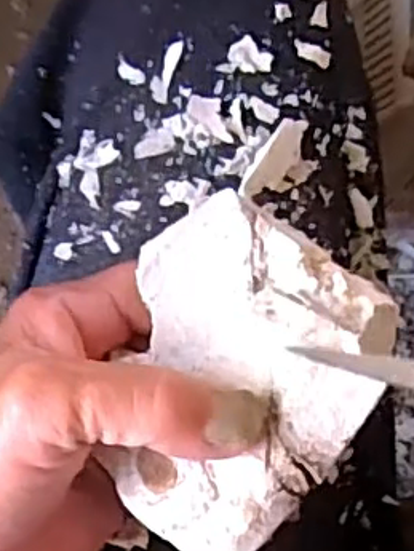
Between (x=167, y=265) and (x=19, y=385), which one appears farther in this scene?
(x=167, y=265)

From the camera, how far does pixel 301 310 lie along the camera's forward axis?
23.8cm

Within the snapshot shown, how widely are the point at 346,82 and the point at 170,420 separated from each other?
133mm

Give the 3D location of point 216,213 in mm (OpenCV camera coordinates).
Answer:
(3, -17, 247)

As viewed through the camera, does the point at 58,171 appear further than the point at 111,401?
Yes

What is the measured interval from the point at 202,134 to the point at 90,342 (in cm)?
7.2

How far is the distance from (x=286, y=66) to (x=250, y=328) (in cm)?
8.9

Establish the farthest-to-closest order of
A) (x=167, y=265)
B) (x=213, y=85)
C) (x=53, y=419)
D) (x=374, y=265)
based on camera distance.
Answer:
(x=374, y=265) > (x=213, y=85) > (x=167, y=265) > (x=53, y=419)

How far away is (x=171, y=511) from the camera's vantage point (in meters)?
0.237

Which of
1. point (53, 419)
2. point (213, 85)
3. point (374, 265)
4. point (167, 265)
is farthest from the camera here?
point (374, 265)

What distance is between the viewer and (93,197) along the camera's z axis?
28.9 centimetres

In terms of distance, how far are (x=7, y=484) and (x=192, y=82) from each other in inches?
5.19

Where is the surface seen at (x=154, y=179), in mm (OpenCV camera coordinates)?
(-16, -29, 281)

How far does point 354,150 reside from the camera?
0.298m

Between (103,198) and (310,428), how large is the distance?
0.341 feet

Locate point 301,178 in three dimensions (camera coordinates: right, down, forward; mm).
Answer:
(30, -30, 284)

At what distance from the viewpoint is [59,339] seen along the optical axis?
9.64 inches

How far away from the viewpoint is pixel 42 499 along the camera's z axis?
227 millimetres

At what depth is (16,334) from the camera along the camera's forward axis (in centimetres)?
24.9

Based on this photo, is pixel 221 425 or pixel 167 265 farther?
pixel 167 265

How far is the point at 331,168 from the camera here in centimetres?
29.4

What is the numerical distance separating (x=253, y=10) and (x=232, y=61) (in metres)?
0.017

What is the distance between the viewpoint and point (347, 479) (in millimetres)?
334
